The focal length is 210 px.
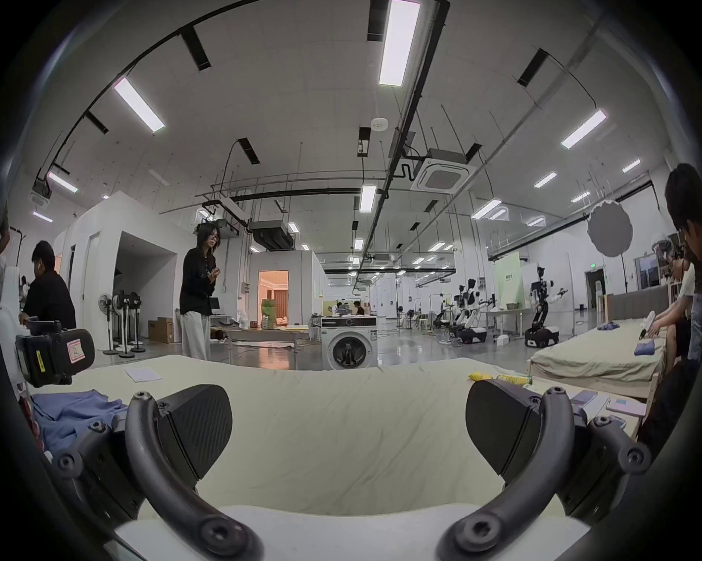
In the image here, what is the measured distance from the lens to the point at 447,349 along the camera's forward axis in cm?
418.4

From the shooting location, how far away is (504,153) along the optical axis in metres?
4.58

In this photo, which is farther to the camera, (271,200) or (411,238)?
(411,238)

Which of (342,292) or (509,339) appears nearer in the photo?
(509,339)

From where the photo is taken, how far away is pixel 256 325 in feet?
6.94

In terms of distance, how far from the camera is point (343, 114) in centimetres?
393.5

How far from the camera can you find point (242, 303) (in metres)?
6.45

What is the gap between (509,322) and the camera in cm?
484.2

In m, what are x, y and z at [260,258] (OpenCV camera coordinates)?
(-3.275, -0.816, 7.197)

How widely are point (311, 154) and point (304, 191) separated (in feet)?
5.24

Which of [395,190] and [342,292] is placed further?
[342,292]

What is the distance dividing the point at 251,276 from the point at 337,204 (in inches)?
173.06

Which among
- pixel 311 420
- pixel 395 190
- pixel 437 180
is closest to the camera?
pixel 311 420

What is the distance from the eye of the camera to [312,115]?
3.90 meters

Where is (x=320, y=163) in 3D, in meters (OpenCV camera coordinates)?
(-0.925, -3.560, 5.751)

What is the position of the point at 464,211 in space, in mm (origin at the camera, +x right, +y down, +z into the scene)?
(4299, -2631, 7013)

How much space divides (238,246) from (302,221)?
3.62 m

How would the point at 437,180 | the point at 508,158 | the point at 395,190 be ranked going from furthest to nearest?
the point at 395,190
the point at 508,158
the point at 437,180

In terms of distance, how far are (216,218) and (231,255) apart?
1.39 metres

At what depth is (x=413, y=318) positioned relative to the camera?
829.5 cm

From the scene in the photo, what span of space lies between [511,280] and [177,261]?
8735mm

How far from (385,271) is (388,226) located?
2.36m

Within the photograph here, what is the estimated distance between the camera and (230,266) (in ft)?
20.75
